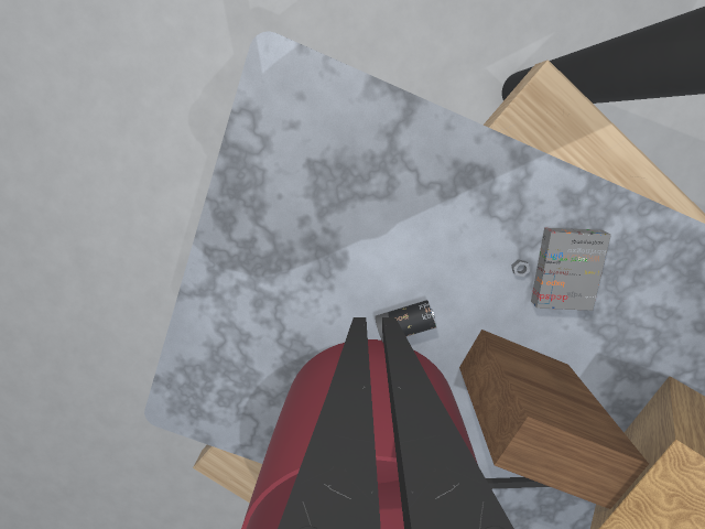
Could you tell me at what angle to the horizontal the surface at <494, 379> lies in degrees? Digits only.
90

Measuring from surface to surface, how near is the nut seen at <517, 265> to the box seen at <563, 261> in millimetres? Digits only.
8

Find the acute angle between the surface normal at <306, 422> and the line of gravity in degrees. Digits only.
90

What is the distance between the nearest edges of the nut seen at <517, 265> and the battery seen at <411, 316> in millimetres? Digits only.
78

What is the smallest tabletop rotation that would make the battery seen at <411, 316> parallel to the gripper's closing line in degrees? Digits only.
20

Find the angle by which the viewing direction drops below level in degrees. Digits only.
71

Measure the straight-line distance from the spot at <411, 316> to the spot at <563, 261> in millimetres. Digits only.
135

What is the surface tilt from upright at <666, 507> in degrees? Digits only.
53

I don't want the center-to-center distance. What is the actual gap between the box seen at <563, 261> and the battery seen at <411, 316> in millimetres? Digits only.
88

